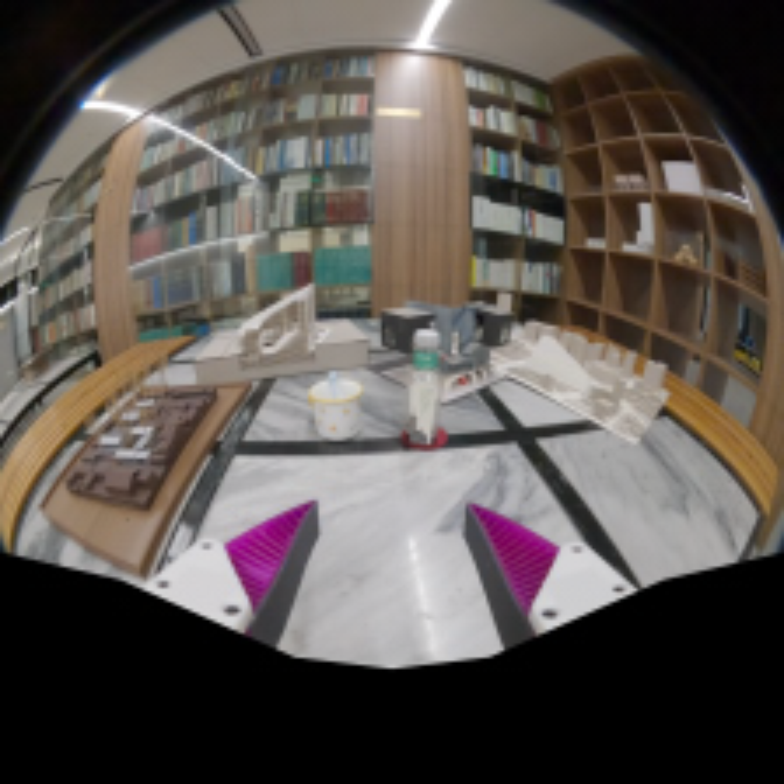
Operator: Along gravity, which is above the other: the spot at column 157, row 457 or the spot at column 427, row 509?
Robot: the spot at column 157, row 457
